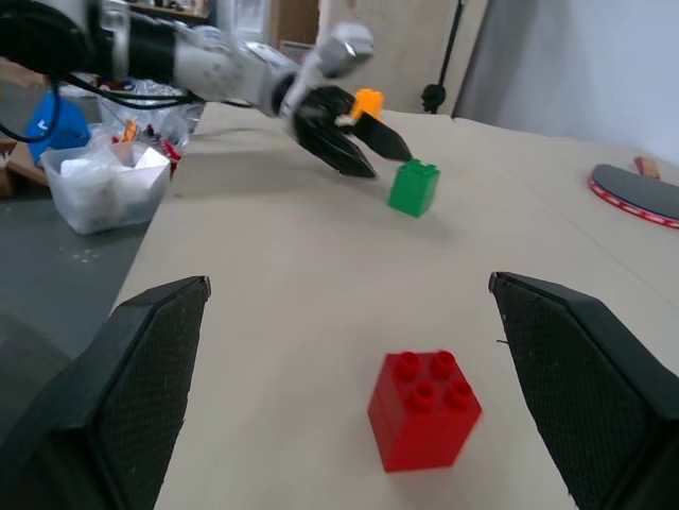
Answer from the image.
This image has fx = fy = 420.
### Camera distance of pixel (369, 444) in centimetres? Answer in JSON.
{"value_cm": 18}

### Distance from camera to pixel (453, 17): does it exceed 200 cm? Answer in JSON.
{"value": false}

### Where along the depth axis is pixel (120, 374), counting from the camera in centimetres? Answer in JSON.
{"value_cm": 6}

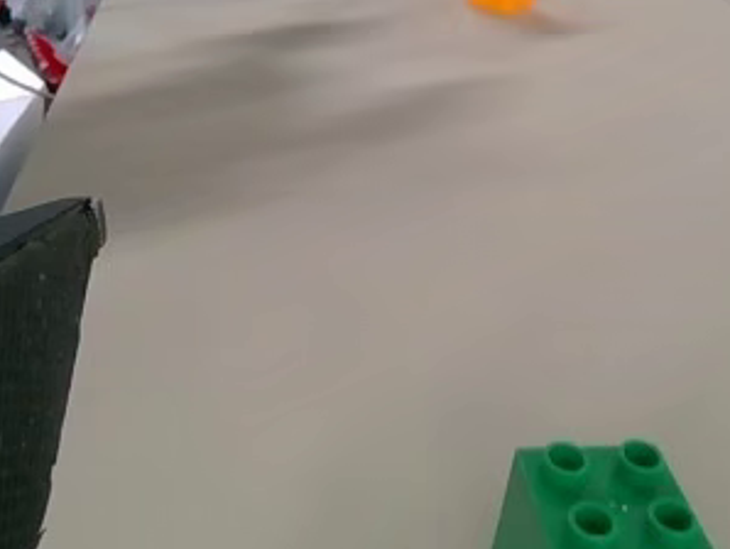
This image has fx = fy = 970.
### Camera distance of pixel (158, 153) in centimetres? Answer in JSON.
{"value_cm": 37}

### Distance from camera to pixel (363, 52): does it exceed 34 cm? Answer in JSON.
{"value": true}

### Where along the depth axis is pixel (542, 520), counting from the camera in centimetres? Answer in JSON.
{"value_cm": 19}

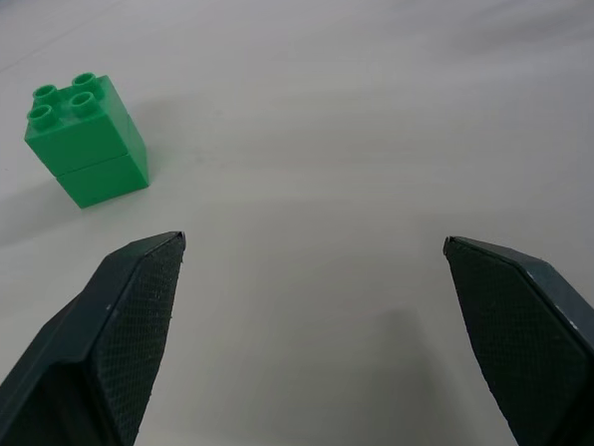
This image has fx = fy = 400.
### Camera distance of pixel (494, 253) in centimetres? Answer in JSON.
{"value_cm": 8}

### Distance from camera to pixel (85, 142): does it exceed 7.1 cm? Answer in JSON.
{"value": true}

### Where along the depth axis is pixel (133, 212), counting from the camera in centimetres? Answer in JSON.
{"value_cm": 17}

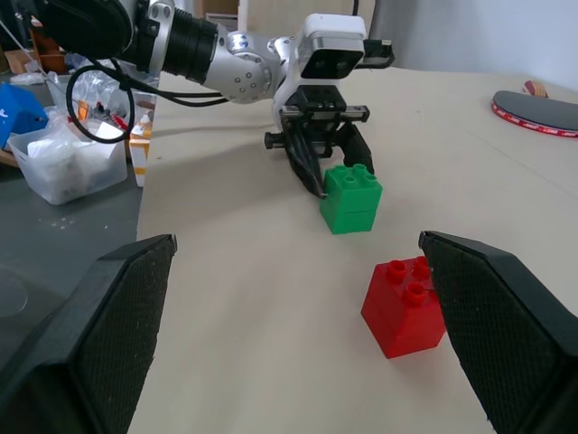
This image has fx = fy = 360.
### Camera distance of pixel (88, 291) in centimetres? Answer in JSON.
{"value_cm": 7}

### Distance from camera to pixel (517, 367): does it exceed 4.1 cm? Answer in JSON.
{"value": true}

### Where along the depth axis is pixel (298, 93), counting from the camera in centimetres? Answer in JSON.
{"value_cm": 30}

